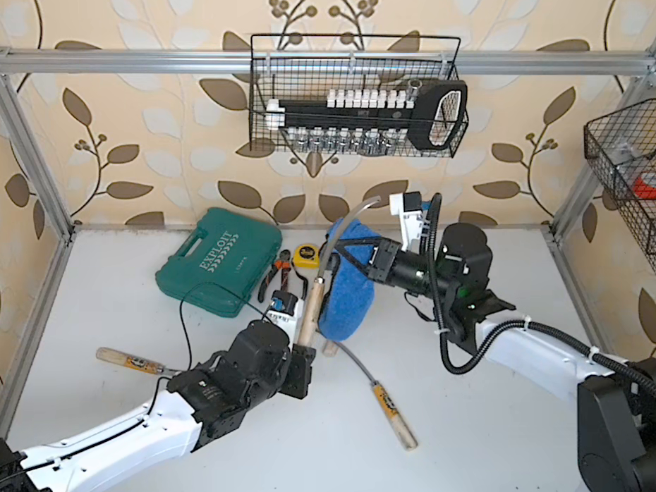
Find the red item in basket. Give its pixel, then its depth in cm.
(645, 190), 82.6 cm
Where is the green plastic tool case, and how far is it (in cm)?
(222, 266), 109.1 cm
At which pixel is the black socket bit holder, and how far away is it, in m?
(429, 116), 0.853 m
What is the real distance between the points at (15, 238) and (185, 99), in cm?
45.7
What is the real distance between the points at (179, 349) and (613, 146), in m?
0.797
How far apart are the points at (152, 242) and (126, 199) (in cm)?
11.6
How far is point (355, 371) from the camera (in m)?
0.988
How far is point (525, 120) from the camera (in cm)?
104.3
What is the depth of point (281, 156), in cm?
111.9
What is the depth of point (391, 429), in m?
0.920
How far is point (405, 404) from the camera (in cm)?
93.4
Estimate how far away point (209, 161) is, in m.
1.125
